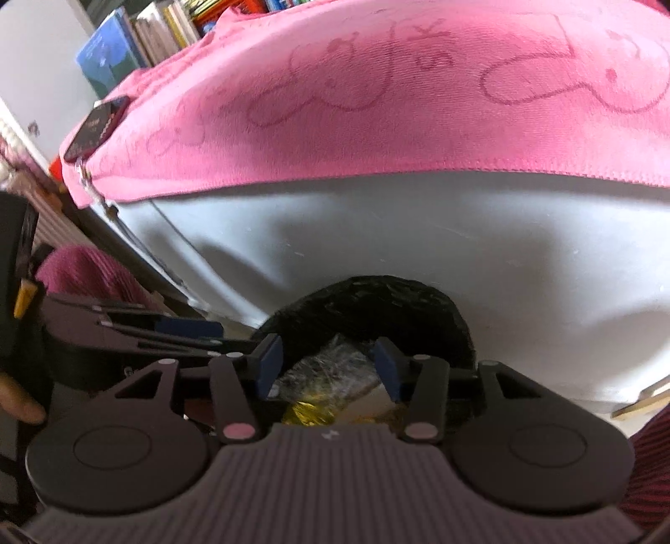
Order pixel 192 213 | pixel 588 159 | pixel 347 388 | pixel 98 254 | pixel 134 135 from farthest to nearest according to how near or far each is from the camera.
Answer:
pixel 192 213 → pixel 347 388 → pixel 98 254 → pixel 134 135 → pixel 588 159

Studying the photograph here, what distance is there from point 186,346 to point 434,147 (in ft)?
0.530

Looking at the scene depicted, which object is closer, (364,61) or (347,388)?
(364,61)

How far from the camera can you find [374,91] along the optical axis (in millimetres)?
140

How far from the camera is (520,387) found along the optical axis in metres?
0.070

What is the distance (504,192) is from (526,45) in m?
0.132

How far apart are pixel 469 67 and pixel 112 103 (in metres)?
0.557

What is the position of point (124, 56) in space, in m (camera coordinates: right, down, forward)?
(-0.463, -0.473, 0.465)

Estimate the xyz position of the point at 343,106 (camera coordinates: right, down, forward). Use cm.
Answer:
(0.7, -8.7, 15.3)

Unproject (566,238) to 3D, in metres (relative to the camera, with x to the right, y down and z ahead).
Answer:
(0.199, -0.023, 0.207)

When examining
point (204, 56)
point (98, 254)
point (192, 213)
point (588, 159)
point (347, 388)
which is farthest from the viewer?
point (204, 56)

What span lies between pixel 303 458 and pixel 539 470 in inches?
1.76

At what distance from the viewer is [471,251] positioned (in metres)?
0.272

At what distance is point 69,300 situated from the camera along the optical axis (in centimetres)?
15.2

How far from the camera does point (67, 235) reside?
1.843 feet

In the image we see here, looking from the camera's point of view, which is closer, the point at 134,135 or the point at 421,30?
the point at 421,30

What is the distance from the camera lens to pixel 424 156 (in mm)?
155

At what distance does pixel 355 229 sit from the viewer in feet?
1.035

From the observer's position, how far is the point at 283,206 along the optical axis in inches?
12.87

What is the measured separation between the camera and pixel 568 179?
169 mm

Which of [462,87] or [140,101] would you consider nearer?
[462,87]

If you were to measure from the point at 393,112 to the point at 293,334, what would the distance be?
12.33 inches

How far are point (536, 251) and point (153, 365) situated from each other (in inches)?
11.26
